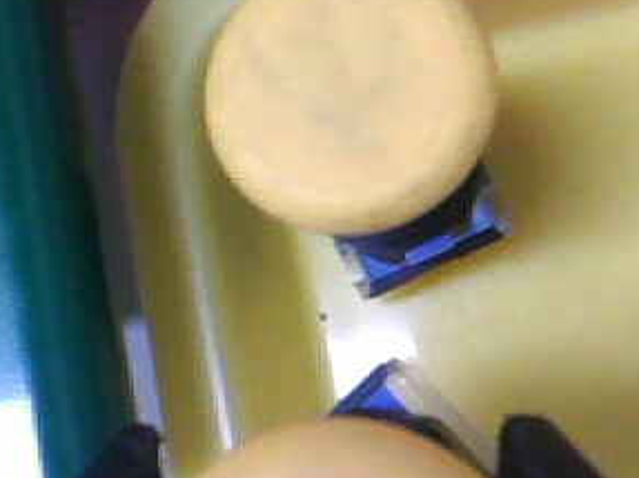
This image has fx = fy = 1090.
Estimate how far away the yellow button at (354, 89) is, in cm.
14.3
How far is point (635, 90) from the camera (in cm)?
21.1
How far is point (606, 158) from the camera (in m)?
0.209
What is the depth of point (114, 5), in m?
0.227
